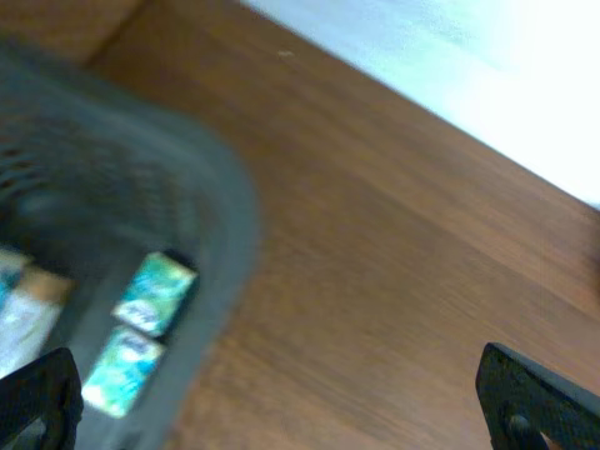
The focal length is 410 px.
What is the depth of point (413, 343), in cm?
50.4
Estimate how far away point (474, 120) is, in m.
0.558
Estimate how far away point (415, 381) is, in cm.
49.3
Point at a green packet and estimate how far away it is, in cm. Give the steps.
Location: (123, 369)
Edges: (100, 409), (141, 335)
Apparent span = √((141 - 100)² + (409 - 335)²) = 85 px
Physical span ≈ 8.1 cm
Depth = focal length · physical span / apparent span = 410 · 8.1 / 85 = 39.1 cm
